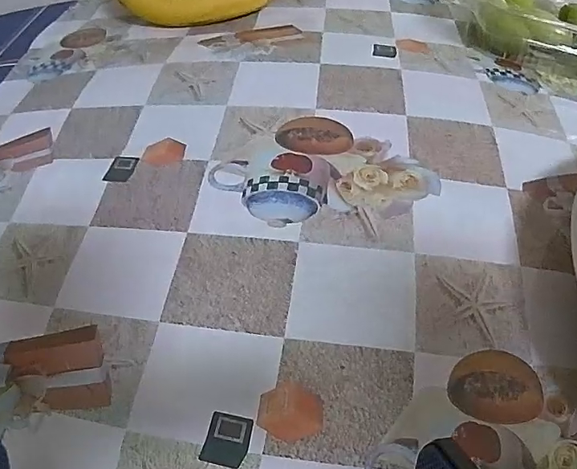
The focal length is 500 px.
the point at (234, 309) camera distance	0.256 meters.
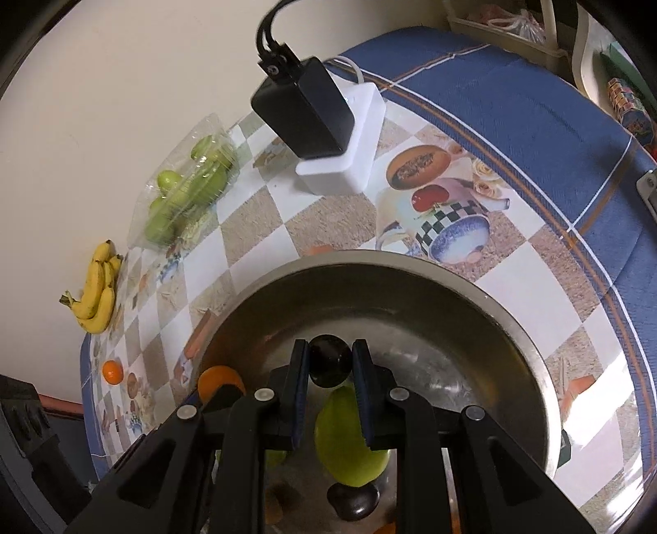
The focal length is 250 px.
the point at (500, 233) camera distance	0.125 meters.
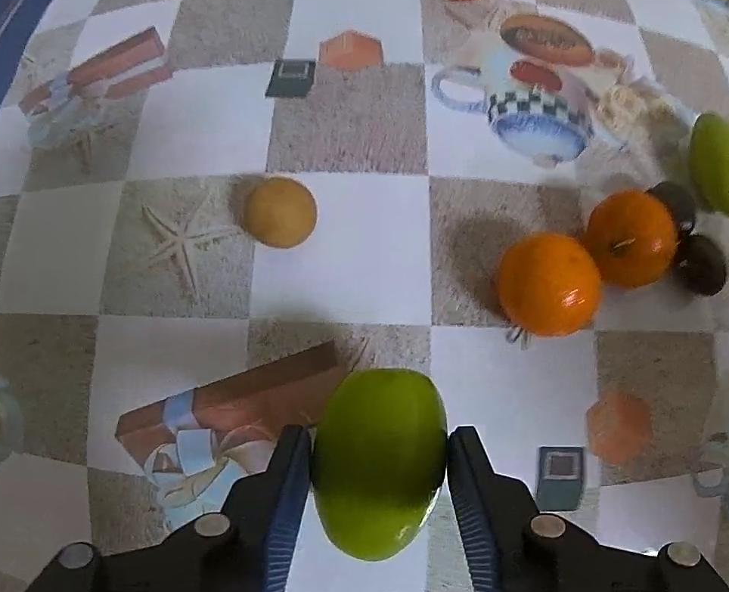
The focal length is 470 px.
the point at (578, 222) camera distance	0.179 meters.
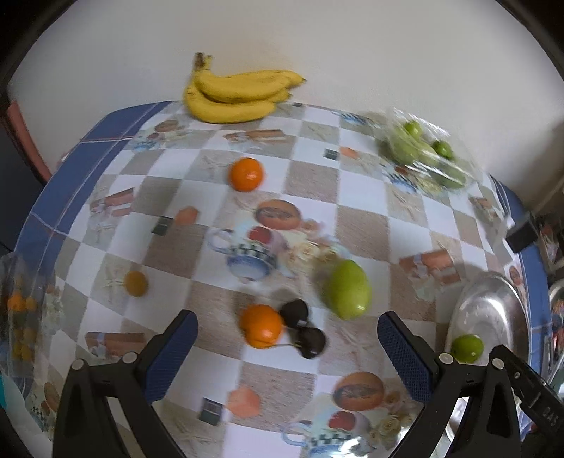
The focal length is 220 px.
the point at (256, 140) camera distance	0.295 meters.
